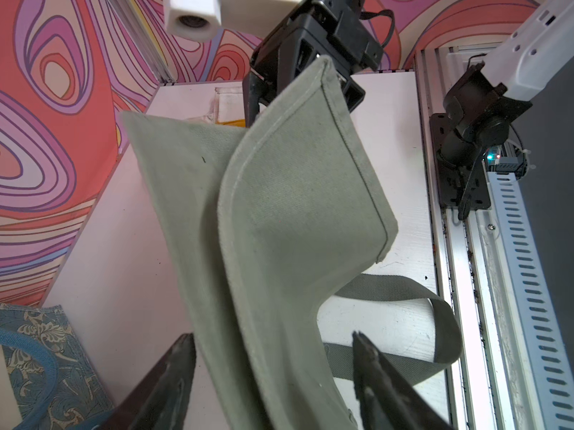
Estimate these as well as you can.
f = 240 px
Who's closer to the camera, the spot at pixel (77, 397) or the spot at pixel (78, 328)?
spot at pixel (77, 397)

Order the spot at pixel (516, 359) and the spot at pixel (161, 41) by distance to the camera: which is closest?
spot at pixel (516, 359)

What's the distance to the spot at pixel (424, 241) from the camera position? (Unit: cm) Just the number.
41.1

